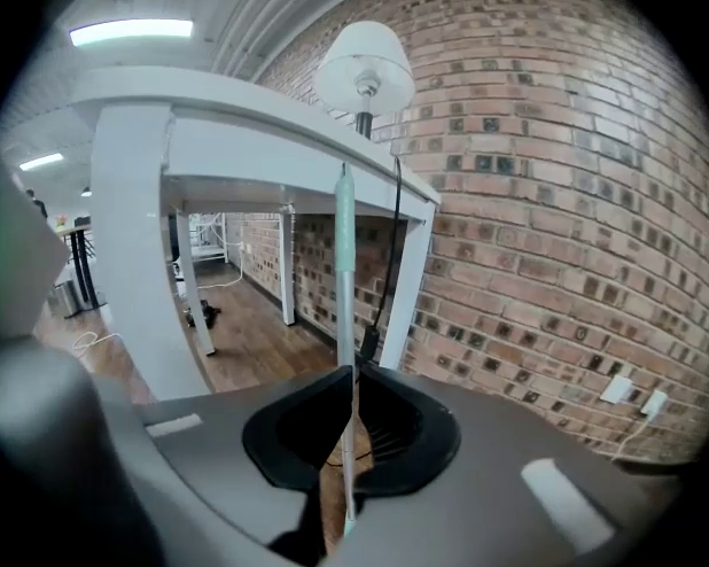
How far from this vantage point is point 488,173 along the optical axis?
1.110 feet

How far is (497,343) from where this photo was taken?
15.82 inches

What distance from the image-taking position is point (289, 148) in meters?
0.122

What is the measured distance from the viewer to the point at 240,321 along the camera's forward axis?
1026 mm

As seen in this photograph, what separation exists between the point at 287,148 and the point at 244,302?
1.462m

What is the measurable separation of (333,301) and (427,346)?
46.4cm

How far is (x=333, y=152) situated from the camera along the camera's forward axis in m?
0.153

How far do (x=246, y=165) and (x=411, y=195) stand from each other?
0.954 feet

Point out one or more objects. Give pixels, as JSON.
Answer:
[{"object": "table", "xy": [251, 130]}, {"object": "broom", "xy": [345, 245]}]

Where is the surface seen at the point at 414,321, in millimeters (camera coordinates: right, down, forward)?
(206, 132, 567)

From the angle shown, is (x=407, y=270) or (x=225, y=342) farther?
(x=225, y=342)

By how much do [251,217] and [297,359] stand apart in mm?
1280

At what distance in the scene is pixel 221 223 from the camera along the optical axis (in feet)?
6.783

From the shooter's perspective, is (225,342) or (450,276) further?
(225,342)

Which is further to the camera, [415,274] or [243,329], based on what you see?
[243,329]

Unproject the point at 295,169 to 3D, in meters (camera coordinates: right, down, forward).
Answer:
(-0.053, -0.102, 0.134)

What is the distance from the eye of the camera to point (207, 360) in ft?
2.186

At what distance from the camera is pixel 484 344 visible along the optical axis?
1.400 feet
